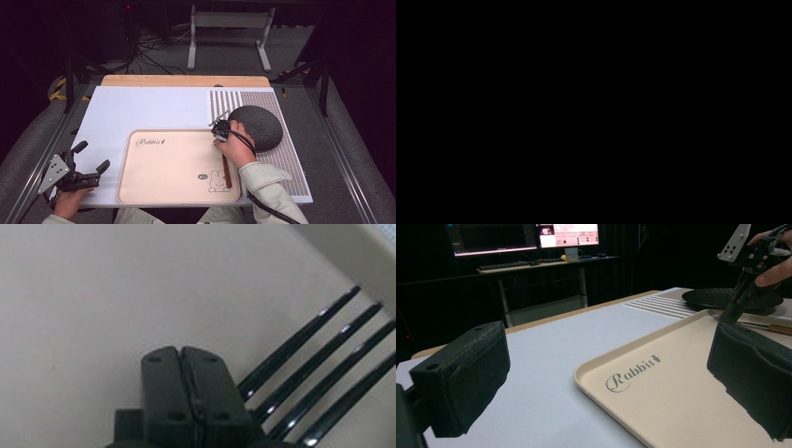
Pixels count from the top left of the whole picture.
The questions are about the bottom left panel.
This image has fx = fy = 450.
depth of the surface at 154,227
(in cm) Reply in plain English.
From the viewpoint of this photo, the surface at 154,227 is 11.9 centimeters away.
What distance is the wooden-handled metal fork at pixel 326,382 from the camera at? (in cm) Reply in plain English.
The distance between the lens and the wooden-handled metal fork at pixel 326,382 is 11.8 centimeters.
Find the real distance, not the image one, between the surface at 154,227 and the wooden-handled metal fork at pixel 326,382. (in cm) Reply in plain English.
Straight-line distance, the surface at 154,227 to the wooden-handled metal fork at pixel 326,382: 6.0 centimeters.
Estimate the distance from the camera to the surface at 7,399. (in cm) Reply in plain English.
The depth of the surface at 7,399 is 10.8 centimeters.
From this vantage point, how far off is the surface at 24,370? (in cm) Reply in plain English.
Relative to the camera, the surface at 24,370 sits at a depth of 10.9 centimeters.
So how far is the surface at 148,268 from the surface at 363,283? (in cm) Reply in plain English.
A straight line from the surface at 148,268 to the surface at 363,283 would be 5.5 centimeters long.
